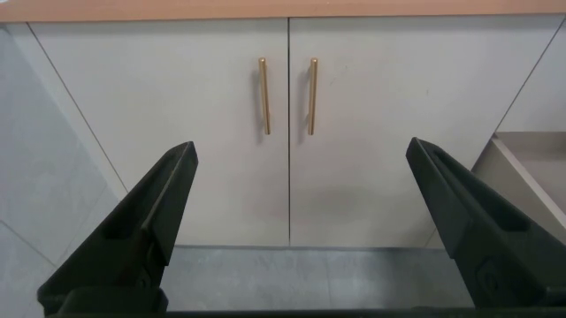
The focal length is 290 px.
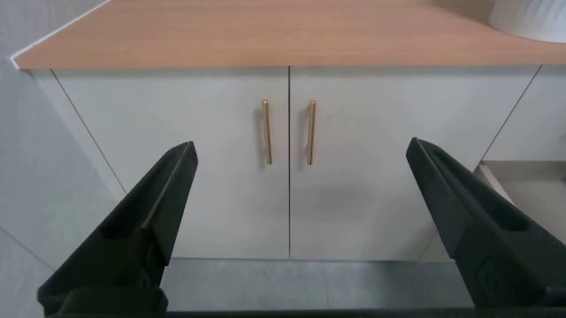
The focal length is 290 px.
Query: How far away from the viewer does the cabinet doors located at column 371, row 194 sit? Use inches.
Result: Roughly 25 inches.
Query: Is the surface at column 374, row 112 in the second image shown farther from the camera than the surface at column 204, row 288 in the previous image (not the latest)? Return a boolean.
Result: False
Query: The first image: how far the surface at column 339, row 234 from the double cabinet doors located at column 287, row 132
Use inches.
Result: Roughly 14 inches.
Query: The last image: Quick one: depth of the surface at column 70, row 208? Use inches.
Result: Roughly 20 inches.
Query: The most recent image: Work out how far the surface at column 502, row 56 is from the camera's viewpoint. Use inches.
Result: Roughly 15 inches.
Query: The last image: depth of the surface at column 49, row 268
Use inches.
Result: Roughly 19 inches.
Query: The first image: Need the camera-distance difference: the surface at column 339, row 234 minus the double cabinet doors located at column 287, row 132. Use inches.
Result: Roughly 9 inches.
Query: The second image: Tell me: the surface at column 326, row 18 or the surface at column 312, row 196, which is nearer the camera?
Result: The surface at column 326, row 18.
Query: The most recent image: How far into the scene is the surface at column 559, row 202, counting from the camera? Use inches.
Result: Roughly 26 inches.
